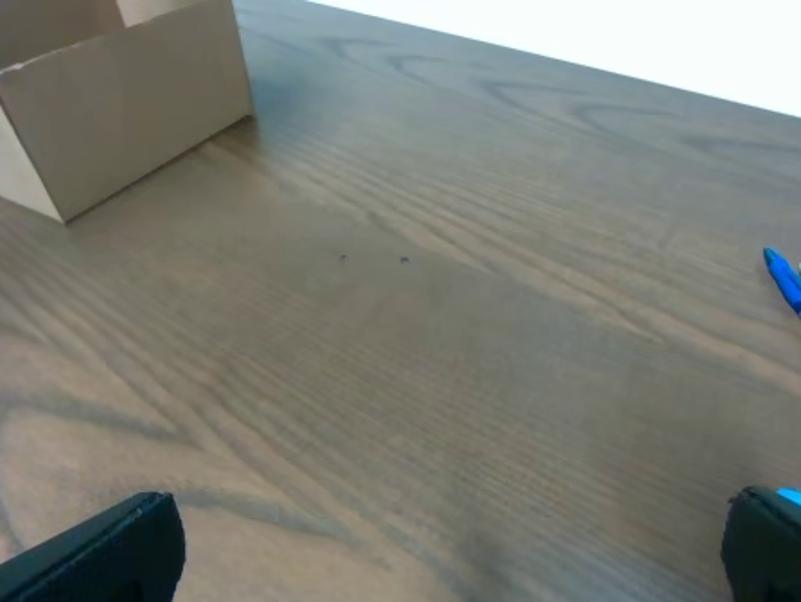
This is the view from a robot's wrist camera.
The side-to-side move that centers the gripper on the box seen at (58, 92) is 23.3cm left.
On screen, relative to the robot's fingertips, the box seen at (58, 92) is higher.
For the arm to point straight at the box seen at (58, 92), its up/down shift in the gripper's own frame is 5.2cm up.
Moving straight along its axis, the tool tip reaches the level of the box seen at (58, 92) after 29.7cm.
